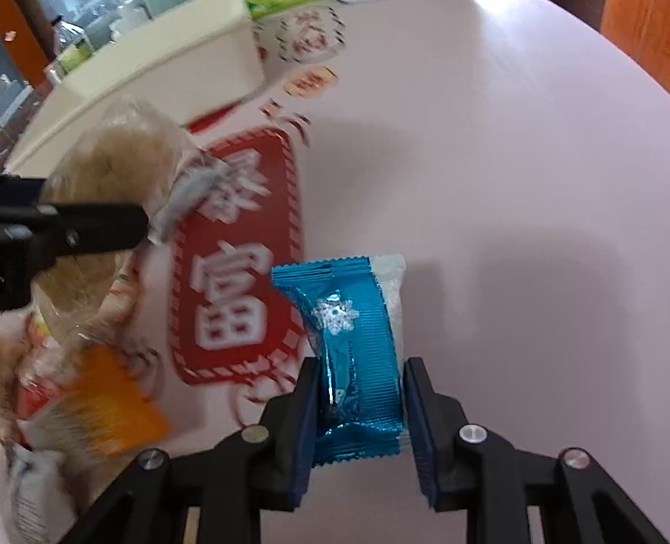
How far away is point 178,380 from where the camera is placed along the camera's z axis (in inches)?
7.18

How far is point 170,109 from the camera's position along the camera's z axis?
0.284m

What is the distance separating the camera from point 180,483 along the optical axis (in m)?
0.064

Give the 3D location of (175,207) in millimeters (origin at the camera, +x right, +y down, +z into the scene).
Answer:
(-116, -47, 233)

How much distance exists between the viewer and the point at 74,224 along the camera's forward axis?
3.59 inches

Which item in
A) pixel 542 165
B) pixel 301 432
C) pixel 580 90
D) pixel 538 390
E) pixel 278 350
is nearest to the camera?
pixel 301 432

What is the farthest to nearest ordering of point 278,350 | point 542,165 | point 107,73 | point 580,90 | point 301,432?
point 107,73 > point 580,90 > point 542,165 > point 278,350 > point 301,432

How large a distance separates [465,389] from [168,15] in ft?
1.840

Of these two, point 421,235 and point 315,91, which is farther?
point 315,91

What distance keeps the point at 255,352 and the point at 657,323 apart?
234mm

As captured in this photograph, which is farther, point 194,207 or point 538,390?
point 194,207

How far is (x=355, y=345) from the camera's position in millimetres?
110

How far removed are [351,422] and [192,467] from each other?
52 millimetres

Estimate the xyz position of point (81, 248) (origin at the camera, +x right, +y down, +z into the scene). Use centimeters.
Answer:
(-8.9, -0.8, 9.9)

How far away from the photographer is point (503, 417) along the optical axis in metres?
0.140

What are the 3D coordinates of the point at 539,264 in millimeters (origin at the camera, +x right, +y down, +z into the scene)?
(114, -5, 172)

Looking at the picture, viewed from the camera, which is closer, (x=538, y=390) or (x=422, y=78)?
(x=538, y=390)

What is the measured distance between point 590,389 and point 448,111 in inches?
8.69

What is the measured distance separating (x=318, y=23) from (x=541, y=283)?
1.418 ft

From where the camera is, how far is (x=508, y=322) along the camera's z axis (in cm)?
16.1

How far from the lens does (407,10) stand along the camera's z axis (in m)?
0.371

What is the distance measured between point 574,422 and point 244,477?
0.152m

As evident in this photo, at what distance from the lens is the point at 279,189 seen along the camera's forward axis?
0.774ft
